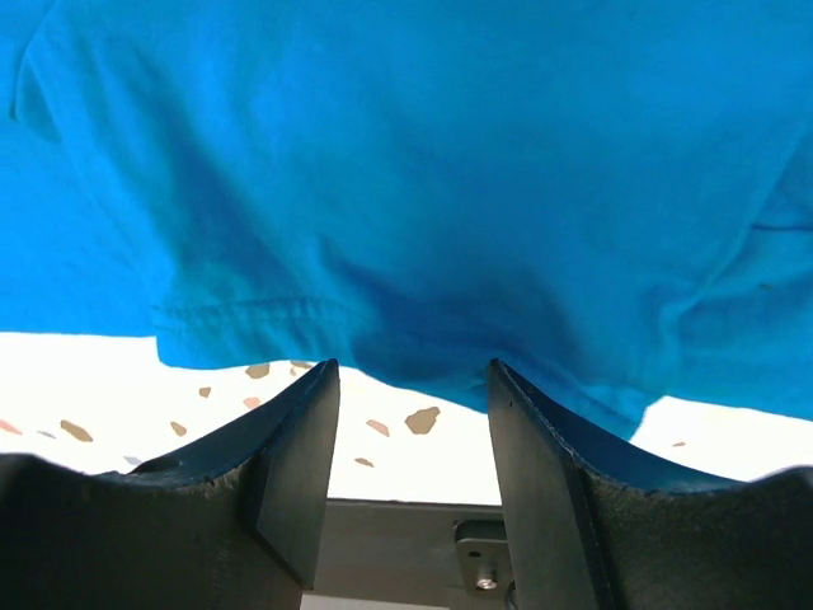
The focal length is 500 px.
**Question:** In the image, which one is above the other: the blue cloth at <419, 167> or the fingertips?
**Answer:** the blue cloth at <419, 167>

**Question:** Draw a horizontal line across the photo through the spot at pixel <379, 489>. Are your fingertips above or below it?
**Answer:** above

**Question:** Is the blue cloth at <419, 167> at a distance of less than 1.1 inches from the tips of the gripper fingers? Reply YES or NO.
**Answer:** NO

